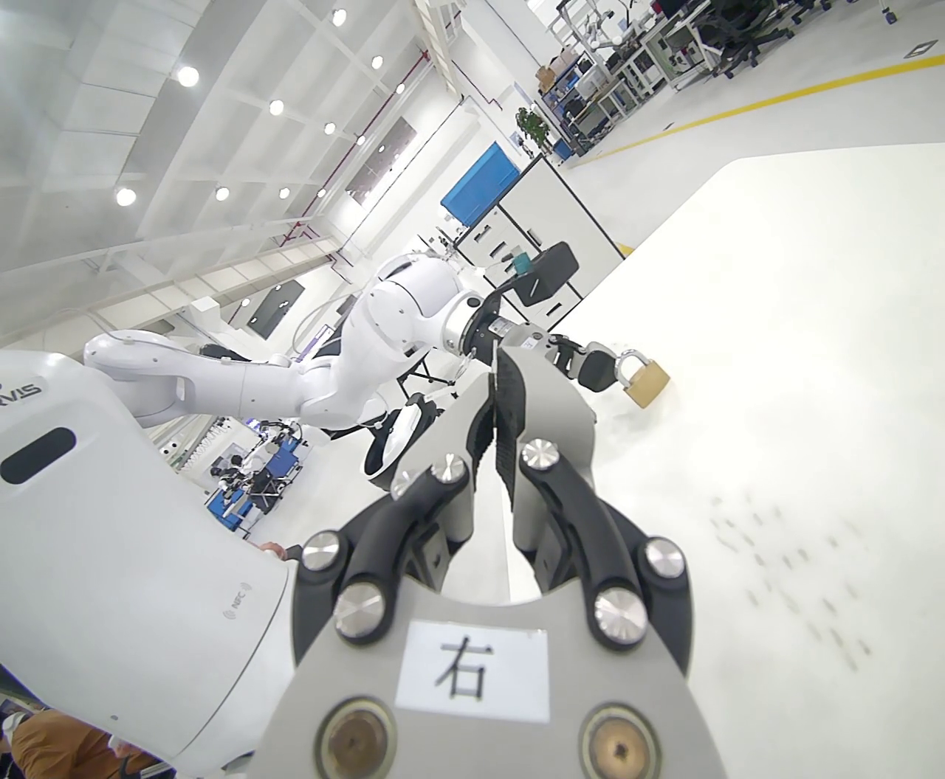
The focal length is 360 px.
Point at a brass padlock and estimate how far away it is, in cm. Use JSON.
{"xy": [647, 382], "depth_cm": 36.8}
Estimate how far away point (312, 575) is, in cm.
6.5
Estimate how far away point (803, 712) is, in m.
0.153
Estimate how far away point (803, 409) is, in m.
0.248
